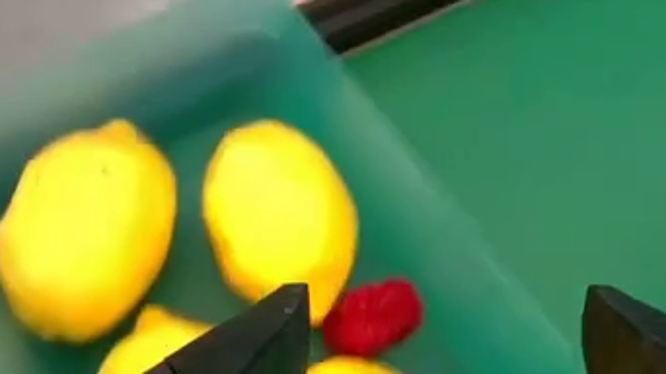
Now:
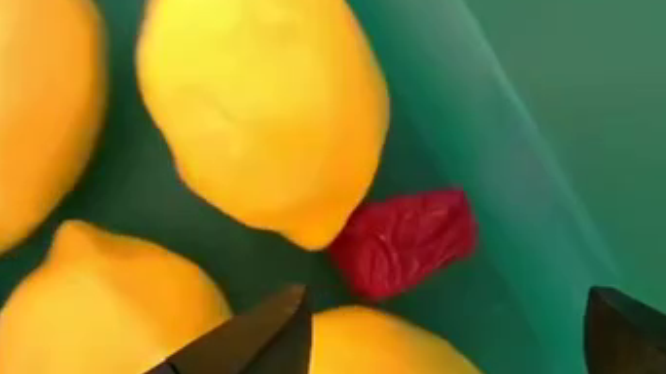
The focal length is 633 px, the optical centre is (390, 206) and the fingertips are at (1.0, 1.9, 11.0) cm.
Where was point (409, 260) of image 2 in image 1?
[376, 325]
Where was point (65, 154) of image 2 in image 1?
[150, 263]
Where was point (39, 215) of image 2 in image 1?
[132, 296]
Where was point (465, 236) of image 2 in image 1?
[415, 311]
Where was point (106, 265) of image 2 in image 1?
[170, 331]
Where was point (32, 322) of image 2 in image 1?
[120, 368]
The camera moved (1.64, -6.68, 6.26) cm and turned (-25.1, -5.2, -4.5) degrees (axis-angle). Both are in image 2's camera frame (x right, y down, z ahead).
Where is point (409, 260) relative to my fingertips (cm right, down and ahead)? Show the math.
Same point in image 1: (376, 325)
Lens distortion: small
With the camera's turn undone = (376, 325) rotated by (25.1, 5.2, 4.5) degrees = (436, 44)
Parallax in y = 44 - 260 = -216 px
Pixels from centre = 44 - 206 = -162 px
Depth = (focal length · move down - pixels from centre · move ahead) / parallax = (633 · (-6.68) - (-162) · 6.26) / (-216) = (-4228.44 - (-1014.12)) / (-216) = -3214.32 / (-216) = 14.9 cm
Right of the camera = (x - centre x) · depth / focal length = (409 - 390) · 14.9 / 633 = 0.4 cm
Down from the camera = (y - centre y) · depth / focal length = (260 - 206) · 14.9 / 633 = 1.3 cm
From the fingertips = (right, down, depth) - fingertips = (0.4, 1.3, 14.9) - (1.0, 1.9, 11.0) = (-0.6, -0.6, 3.9) cm
Would closing now pinch that exact spot? no
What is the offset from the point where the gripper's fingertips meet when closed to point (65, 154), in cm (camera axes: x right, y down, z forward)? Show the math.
Same point in image 1: (150, 263)
Lens distortion: small
With the camera's turn undone = (150, 263) rotated by (25.1, 5.2, 4.5) degrees = (209, -39)
Parallax in y = -39 - 154 = -193 px
Pixels from centre = -39 - 206 = -245 px
Depth = (focal length · move down - pixels from centre · move ahead) / parallax = (633 · (-6.68) - (-245) · 6.26) / (-193) = (-4228.44 - (-1533.7)) / (-193) = -2694.74 / (-193) = 14.0 cm
Right of the camera = (x - centre x) · depth / focal length = (65 - 390) · 14.0 / 633 = -7.2 cm
Down from the camera = (y - centre y) · depth / focal length = (154 - 206) · 14.0 / 633 = -1.2 cm
From the fingertips = (right, down, depth) - fingertips = (-7.2, -1.2, 14.0) - (1.0, 1.9, 11.0) = (-8.2, -3.1, 3.0) cm
Would closing now pinch that exact spot? no
